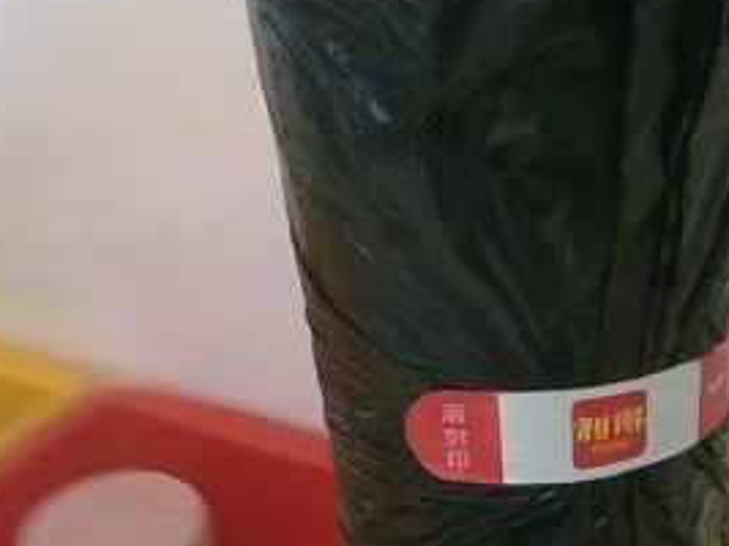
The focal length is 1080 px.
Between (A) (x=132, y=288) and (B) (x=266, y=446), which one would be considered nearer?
(B) (x=266, y=446)

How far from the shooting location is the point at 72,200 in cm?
38.9

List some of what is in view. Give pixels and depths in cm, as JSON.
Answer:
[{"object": "bag", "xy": [514, 64], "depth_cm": 8.2}]

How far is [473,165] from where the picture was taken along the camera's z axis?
0.284 ft

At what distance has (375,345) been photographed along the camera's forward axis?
0.10m

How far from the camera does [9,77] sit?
1.245ft

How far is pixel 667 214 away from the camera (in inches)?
3.58

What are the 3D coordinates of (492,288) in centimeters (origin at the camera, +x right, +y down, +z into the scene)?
(1.1, 0.1, 9.2)

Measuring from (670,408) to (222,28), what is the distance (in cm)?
25.1

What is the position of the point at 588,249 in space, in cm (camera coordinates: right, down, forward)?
(1.9, -0.2, 9.0)

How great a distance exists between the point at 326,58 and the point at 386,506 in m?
0.05

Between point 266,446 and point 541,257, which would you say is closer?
point 541,257

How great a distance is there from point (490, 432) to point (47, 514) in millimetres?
239

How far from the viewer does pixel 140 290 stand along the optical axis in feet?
1.28

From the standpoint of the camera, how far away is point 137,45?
345mm

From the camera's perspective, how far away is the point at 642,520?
10.6 cm
